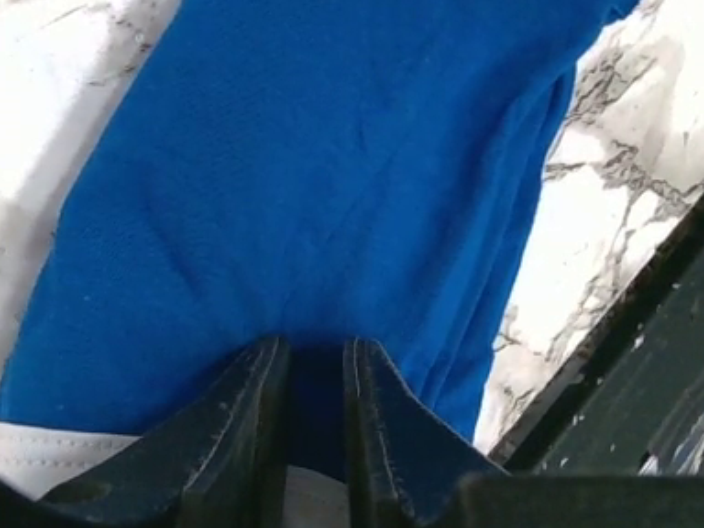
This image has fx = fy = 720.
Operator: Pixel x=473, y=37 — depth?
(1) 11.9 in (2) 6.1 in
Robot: 2
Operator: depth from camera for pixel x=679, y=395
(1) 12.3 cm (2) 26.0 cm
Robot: 2
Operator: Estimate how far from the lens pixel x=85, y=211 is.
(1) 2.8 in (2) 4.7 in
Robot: 2
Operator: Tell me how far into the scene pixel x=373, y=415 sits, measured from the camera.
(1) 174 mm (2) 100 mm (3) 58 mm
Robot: 2
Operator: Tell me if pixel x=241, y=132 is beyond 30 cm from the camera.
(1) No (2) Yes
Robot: 1
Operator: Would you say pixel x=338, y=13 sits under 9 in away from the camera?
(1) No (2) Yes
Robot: 2
